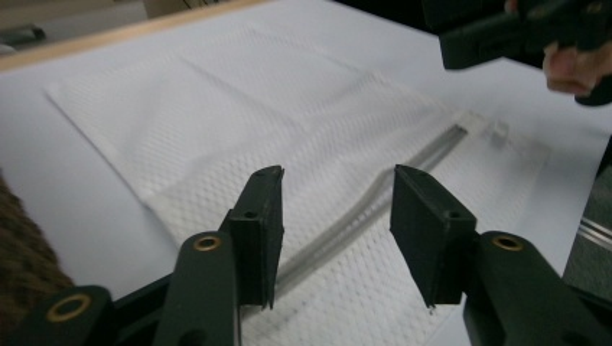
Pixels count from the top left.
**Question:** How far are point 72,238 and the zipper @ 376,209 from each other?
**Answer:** Approx. 7.8in

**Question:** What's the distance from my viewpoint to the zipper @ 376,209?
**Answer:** Approx. 8.8in

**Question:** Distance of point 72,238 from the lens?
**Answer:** Approx. 7.6in

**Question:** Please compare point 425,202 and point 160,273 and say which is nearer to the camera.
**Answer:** Point 425,202

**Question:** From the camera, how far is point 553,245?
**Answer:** Approx. 8.1in

